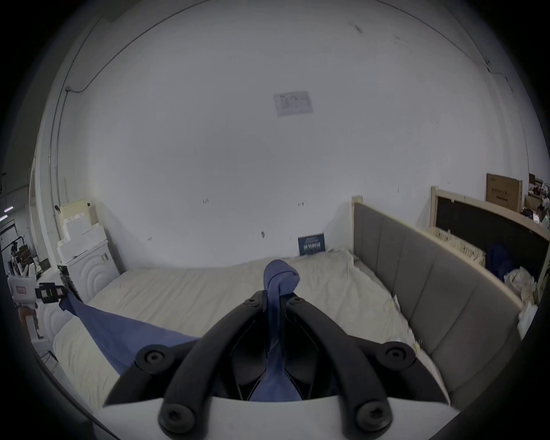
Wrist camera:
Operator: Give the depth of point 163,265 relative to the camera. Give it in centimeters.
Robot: 115.9
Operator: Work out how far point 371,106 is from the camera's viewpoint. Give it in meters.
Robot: 0.789
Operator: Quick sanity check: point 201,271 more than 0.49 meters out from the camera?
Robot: Yes.
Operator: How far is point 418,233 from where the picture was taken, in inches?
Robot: 14.8
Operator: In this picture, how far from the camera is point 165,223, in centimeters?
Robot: 105.8
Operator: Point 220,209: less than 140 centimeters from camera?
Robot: Yes.
